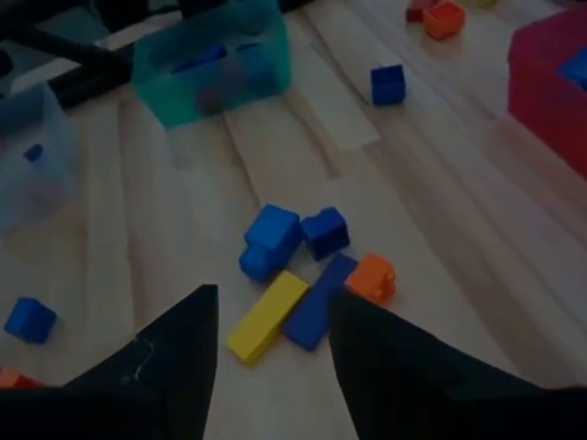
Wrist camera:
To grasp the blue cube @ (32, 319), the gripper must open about 3.7 cm.
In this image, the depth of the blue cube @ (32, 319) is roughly 36.3 cm.
